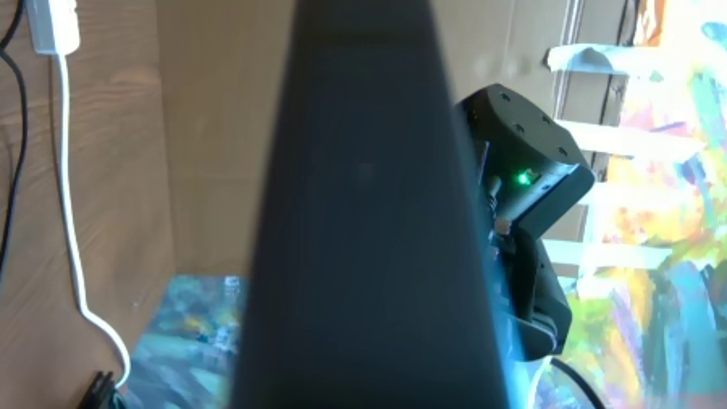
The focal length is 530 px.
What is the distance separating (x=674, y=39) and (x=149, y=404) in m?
1.320

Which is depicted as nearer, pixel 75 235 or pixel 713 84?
pixel 75 235

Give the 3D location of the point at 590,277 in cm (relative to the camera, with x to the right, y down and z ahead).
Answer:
(48.4, 15.6, 117.9)

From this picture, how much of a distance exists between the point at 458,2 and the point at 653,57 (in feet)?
1.267

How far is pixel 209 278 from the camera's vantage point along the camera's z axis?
3.574 feet

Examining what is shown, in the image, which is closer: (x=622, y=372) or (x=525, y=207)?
(x=525, y=207)

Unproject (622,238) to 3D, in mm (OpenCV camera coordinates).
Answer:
(538, 70, 1150)

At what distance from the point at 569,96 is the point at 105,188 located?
0.836 metres

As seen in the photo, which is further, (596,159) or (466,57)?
(596,159)

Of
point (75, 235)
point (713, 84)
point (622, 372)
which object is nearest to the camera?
point (75, 235)

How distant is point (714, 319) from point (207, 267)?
111.1 centimetres

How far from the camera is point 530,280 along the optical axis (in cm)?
30.2

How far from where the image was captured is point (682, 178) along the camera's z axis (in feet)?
3.653

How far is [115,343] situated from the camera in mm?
705

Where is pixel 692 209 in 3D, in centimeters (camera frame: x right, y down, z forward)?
(67.0, 0.9, 113.8)

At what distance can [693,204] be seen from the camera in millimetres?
1136

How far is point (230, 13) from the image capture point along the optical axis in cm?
90.0

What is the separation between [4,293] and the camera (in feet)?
1.457

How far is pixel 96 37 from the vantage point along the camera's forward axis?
62.9cm

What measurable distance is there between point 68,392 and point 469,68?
0.825 meters

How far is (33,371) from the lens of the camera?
0.498 metres

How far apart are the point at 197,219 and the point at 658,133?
91.9cm

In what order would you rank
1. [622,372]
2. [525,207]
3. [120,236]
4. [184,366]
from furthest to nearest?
[622,372] → [184,366] → [120,236] → [525,207]
